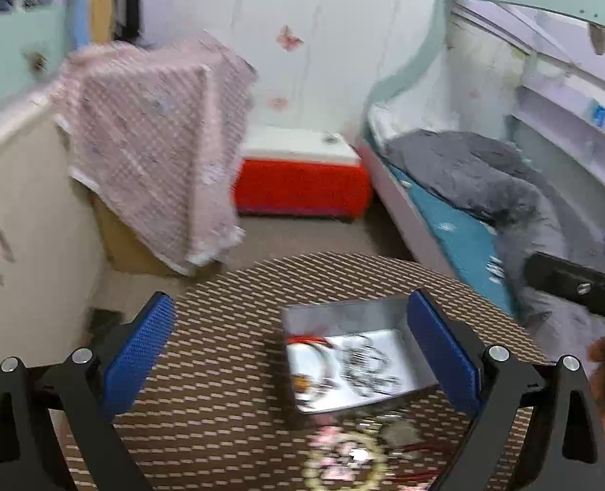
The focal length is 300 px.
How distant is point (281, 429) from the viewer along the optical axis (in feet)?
0.73

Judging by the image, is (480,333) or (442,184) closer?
(480,333)

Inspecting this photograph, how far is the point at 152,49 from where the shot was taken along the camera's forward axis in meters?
0.99

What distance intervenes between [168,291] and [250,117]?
977 millimetres

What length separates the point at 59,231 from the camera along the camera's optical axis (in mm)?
676

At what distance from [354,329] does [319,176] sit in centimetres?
115.7

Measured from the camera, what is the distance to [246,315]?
304mm

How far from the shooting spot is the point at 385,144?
1350mm

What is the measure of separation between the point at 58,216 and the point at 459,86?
208.0 cm

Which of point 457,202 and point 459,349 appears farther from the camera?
point 457,202

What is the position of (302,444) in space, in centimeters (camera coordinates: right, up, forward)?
(0.2, -17.2, 21.4)

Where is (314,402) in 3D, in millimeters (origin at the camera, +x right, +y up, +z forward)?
(11, -142, 242)

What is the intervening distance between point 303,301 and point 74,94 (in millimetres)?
835

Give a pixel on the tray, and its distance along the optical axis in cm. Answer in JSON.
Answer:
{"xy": [337, 315], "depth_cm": 26.3}

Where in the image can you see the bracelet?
(311, 342)

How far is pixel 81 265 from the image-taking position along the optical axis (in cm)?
83.0

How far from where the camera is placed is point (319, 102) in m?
1.46

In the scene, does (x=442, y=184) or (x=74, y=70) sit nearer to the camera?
(x=74, y=70)

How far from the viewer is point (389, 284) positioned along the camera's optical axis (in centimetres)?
37.0
